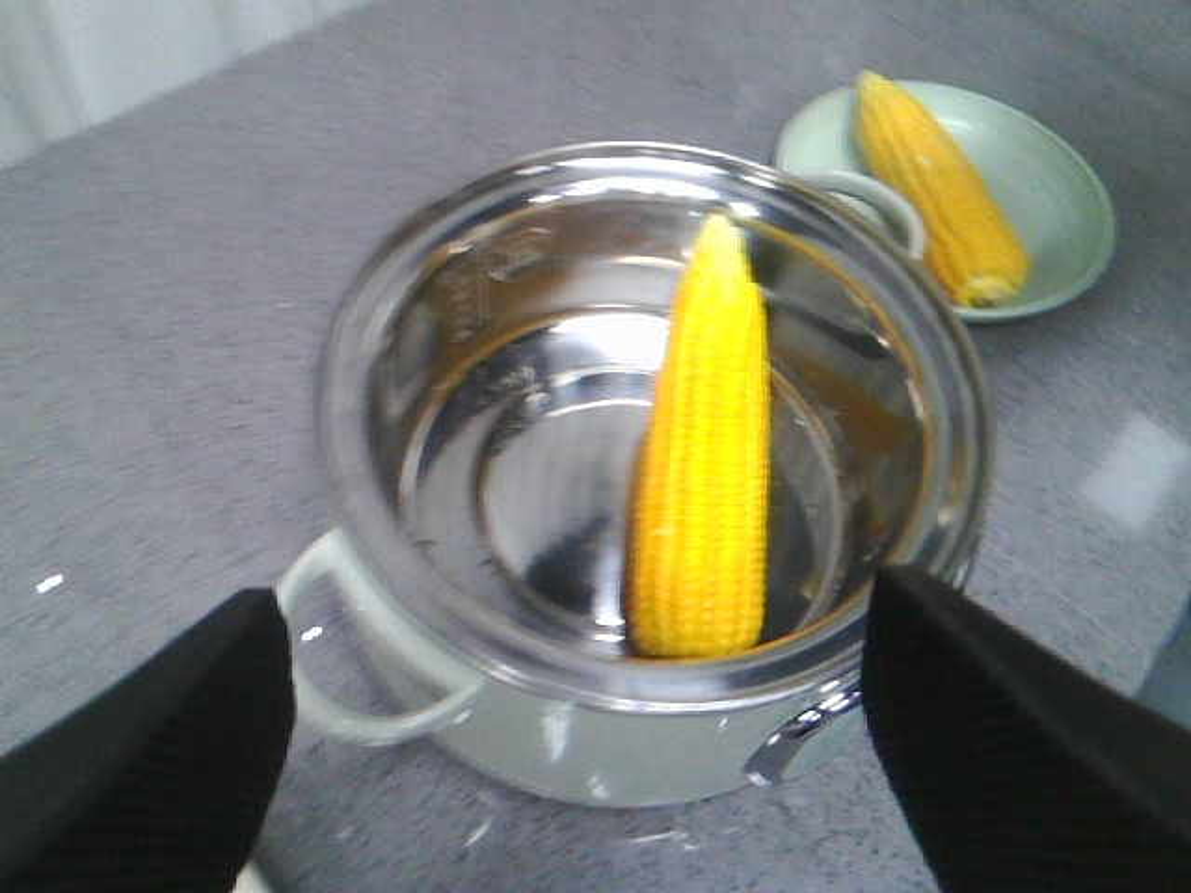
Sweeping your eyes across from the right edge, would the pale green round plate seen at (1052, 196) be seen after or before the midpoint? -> before
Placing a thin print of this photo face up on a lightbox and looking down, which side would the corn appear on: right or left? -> right
